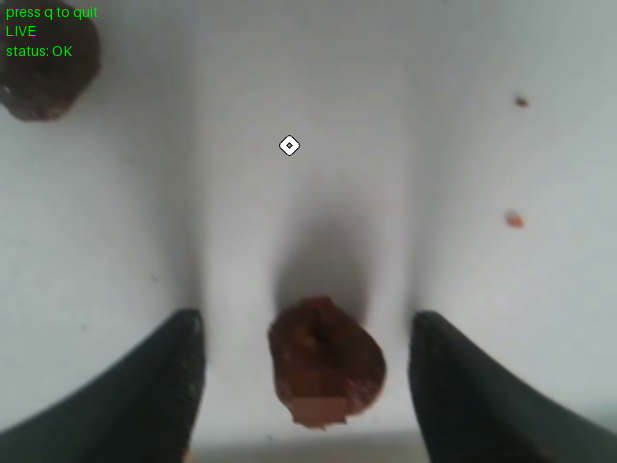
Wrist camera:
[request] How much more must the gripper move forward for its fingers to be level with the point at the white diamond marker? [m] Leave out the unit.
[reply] 0.027
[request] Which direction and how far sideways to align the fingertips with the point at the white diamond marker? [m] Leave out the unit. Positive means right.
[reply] -0.004
